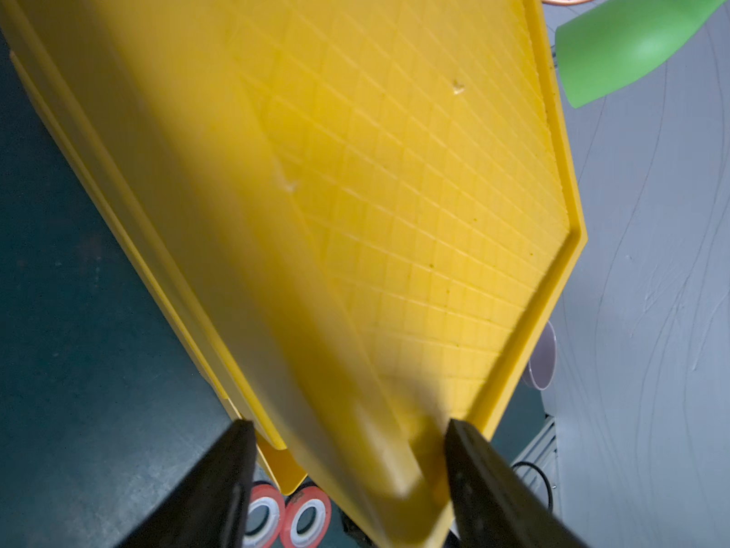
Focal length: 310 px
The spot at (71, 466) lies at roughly 19 cm from the camera.
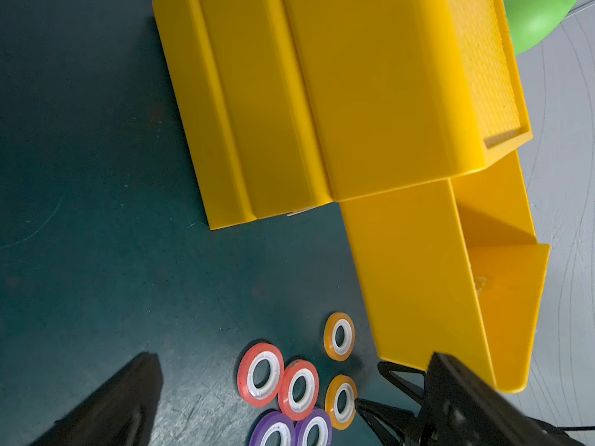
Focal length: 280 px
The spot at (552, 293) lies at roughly 63 cm from the camera.
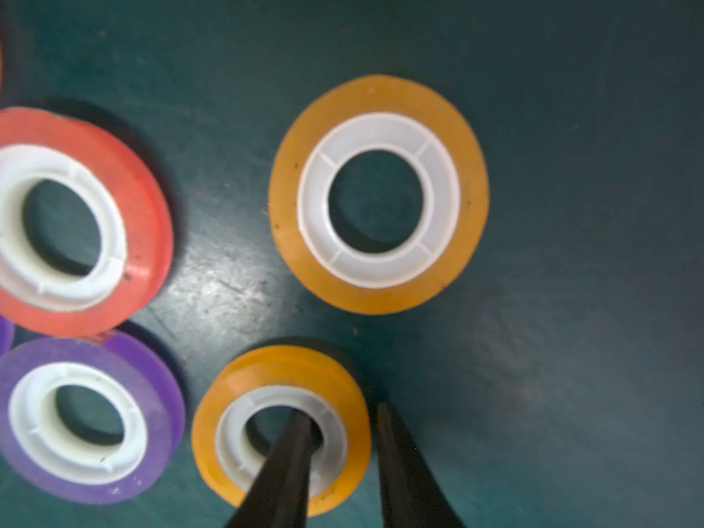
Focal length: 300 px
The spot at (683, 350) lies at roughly 10 cm from the camera.
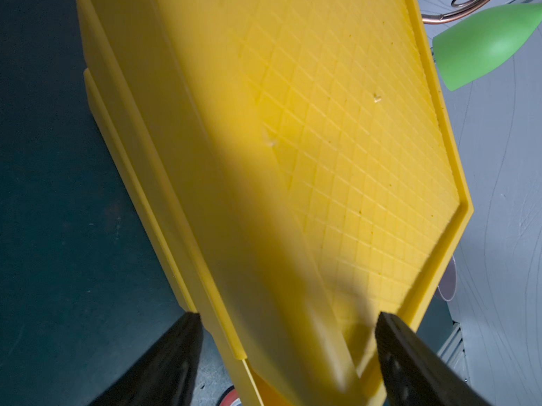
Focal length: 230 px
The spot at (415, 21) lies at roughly 15 cm from the camera.
